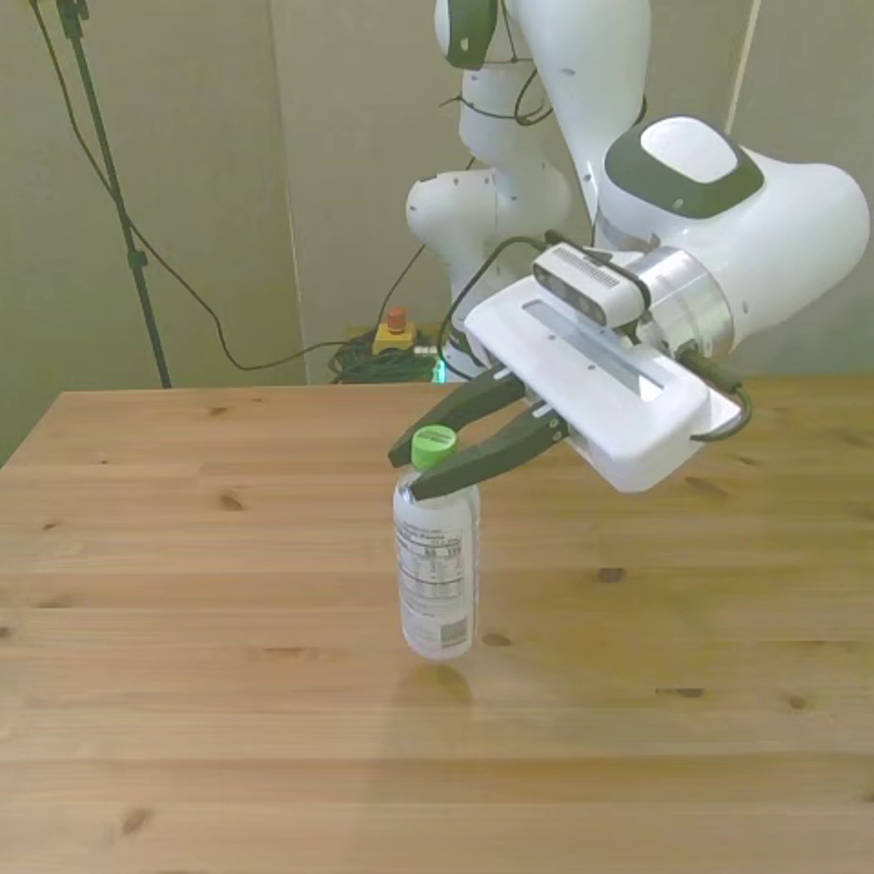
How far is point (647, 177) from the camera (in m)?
0.473
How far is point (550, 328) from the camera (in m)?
0.492
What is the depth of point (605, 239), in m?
0.532
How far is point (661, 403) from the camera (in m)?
0.404
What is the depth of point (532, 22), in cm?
63.6
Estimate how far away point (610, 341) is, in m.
0.455
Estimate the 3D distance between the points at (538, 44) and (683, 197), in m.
0.271
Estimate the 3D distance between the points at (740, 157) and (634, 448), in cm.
22.0
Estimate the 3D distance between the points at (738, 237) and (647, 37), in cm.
26.9
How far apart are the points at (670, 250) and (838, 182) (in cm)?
11.2
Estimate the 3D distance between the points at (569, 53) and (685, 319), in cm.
31.4
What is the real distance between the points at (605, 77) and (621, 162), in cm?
18.3
